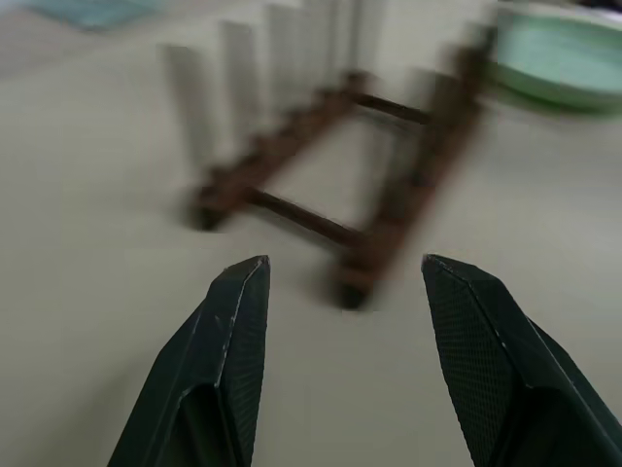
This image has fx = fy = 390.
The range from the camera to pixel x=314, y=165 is 26 cm.
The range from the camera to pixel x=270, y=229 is 22 cm.
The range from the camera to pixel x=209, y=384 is 6 cm.
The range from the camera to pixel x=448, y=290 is 9 cm.
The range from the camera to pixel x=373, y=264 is 18 cm.
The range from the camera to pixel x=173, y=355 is 7 cm.
